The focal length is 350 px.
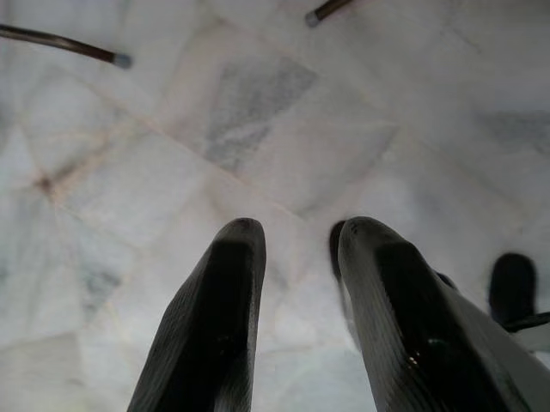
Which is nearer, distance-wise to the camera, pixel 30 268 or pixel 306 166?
pixel 306 166

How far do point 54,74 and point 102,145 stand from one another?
0.235 metres

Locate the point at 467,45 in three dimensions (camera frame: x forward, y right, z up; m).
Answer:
(0.688, 0.378, 0.321)

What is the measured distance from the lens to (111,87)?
764mm

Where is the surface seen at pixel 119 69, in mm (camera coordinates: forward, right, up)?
(765, -348, 301)

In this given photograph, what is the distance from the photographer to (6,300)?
2.540 ft

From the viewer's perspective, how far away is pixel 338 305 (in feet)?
2.154

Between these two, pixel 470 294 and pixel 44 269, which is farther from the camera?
pixel 44 269

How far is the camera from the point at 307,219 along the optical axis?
66.8cm

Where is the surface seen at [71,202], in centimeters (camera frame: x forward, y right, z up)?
(74.7, -44.3, 0.6)

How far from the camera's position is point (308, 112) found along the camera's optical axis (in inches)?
26.42

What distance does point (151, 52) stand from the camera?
2.454 feet

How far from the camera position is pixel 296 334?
66.6 cm

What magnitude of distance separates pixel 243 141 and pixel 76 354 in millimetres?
584

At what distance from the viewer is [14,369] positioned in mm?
786

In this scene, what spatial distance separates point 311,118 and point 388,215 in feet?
0.769

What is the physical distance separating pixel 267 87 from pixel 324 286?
0.399 metres

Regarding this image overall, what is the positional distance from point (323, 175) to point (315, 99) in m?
0.147

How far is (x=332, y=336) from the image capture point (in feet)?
2.156

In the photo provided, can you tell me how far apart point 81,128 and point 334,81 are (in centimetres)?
56.0

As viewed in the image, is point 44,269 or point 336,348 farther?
point 44,269
